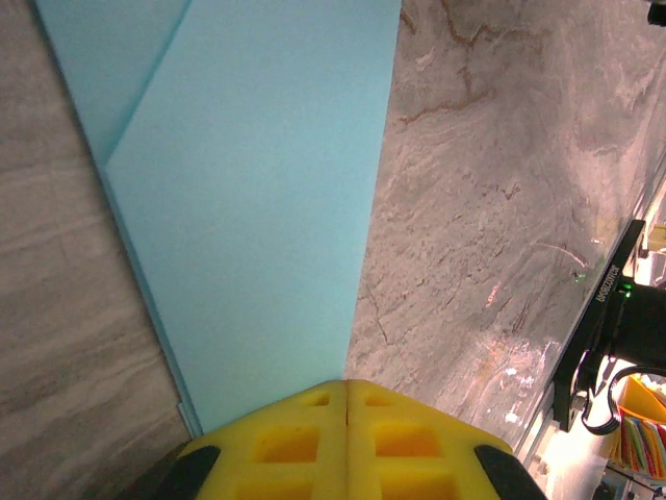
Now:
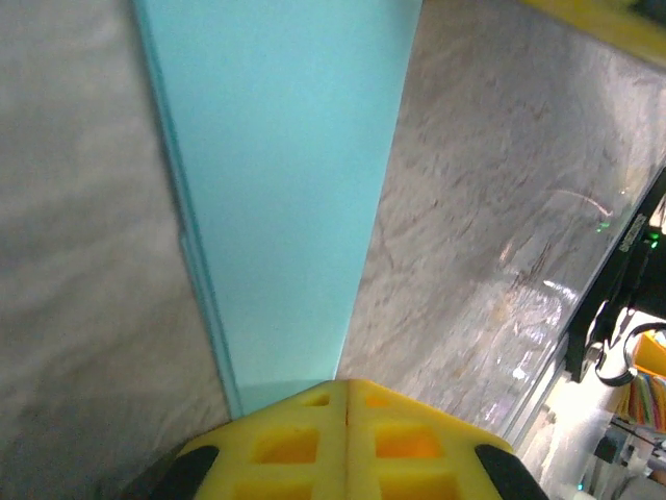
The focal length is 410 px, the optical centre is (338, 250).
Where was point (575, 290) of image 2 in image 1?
[557, 341]
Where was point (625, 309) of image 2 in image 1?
[607, 358]
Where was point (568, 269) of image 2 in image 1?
[548, 323]
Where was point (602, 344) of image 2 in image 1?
[586, 392]
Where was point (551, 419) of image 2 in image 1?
[542, 469]
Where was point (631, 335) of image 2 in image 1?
[613, 381]
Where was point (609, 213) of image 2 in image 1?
[584, 265]
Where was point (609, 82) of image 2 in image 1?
[571, 158]
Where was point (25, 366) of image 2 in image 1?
[89, 454]
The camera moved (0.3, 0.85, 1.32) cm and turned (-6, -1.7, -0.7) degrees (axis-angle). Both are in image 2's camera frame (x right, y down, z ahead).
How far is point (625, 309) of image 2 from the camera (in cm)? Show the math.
Same point in image 1: (607, 358)
Lens distortion: small
Corrected for the turn = (607, 358) rotated by (6, 1.7, 0.7) degrees = (617, 318)
Disparity in y = 318 - 309 = 9 px, too small to triangulate
Depth ≈ 29.7 cm
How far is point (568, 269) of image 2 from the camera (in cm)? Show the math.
Same point in image 1: (548, 323)
Lens distortion: small
Corrected for the turn = (548, 323) rotated by (6, 1.7, 0.7) degrees = (560, 283)
Disparity in y = 283 - 269 = 14 px
Pixels from centre = 283 - 250 = 33 px
Depth = (focal length · move down - pixels from centre · move ahead) / disparity = (410 · 0.85 - 33 · 1.32) / 14 = (348.5 - 43.56) / 14 = 304.94 / 14 = 21.8 cm
